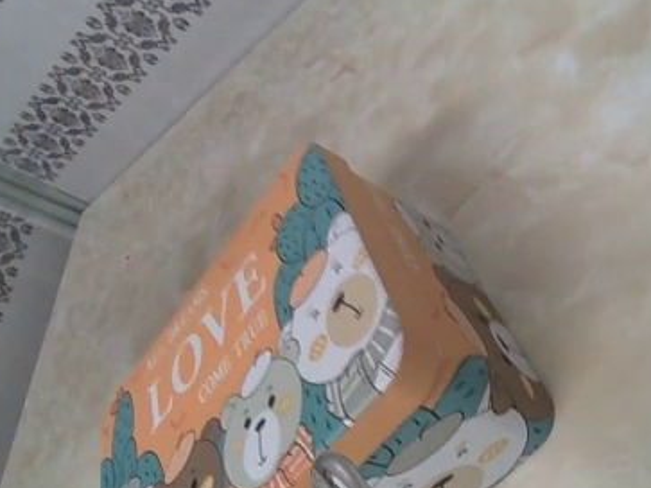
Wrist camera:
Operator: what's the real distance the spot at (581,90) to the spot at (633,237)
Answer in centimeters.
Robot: Estimated: 7.5 centimetres.
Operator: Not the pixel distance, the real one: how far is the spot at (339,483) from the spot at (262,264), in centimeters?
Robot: Approximately 18.0 centimetres.
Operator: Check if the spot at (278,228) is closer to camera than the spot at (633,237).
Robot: Nope
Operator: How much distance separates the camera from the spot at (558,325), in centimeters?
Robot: 23.6 centimetres.
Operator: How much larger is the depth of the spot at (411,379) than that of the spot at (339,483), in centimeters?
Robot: Around 9.5 centimetres, I think.
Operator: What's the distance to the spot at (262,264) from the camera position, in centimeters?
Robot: Somewhere near 26.7 centimetres.
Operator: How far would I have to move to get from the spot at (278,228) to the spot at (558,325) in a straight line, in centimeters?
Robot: Around 10.7 centimetres, point to point.
